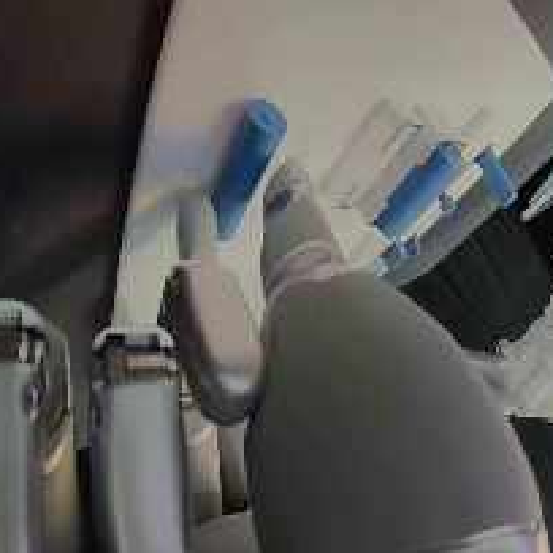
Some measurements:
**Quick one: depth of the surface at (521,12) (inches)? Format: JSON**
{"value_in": 6.1}

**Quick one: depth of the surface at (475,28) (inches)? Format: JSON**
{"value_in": 5.8}

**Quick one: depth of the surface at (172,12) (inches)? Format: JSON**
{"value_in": 3.1}

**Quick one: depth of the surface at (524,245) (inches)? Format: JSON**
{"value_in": 81.2}

